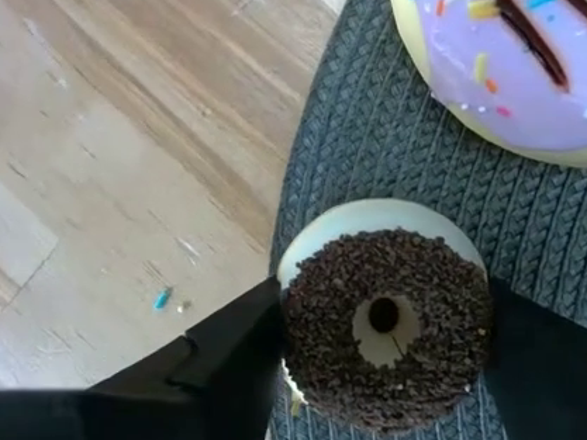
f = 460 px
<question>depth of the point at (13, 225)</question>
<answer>130 millimetres.</answer>
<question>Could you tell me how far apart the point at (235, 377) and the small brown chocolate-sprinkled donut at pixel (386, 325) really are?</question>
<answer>35 millimetres.</answer>
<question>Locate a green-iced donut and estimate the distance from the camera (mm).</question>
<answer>Not in view.</answer>
